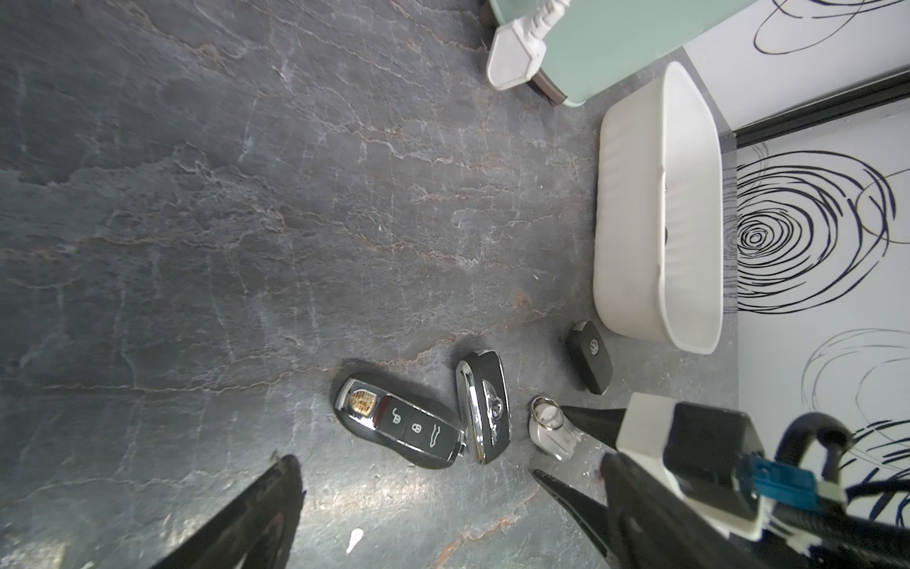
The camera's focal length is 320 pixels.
Q1. If the camera were focused on the crest key located at 398,426, would switching to the VW key located at 590,357 mean focusing farther away?
(1) yes
(2) no
A1. 1

Q2. In the camera image, with column numbers increasing leftward, does the VW key located at 590,357 have a smaller or larger column number than the gripper?
(1) smaller
(2) larger
A2. 1

Q3. When the gripper slides sideways to push the VW key located at 590,357, which side of the gripper trails, right or left, from the camera's view?
(1) right
(2) left
A3. 2

Q4. If a sonar at the camera pinged, whose echo would come back first, the crest key located at 398,426 or the VW key located at 590,357?
(1) the VW key
(2) the crest key
A4. 2

